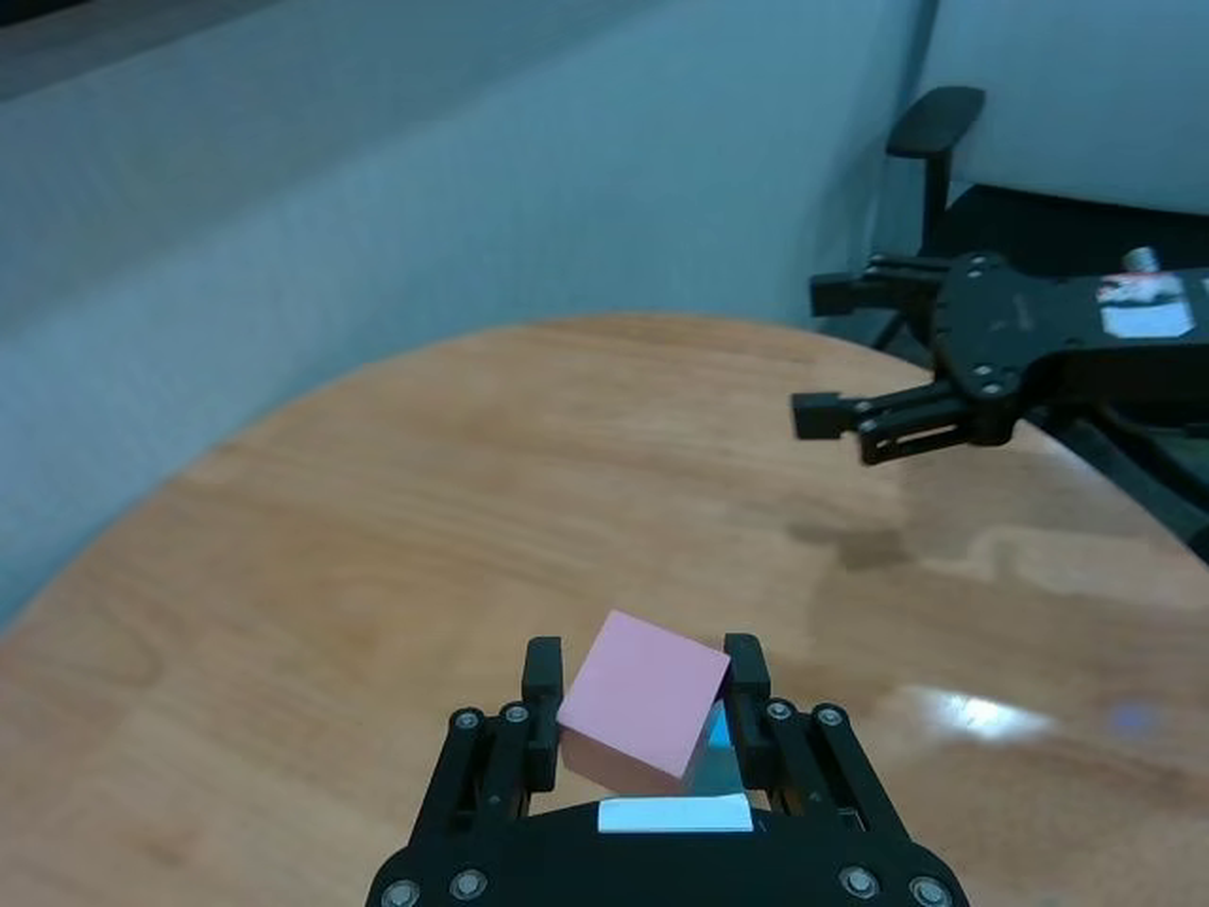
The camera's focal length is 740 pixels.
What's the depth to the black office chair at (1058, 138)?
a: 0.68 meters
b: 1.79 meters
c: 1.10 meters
c
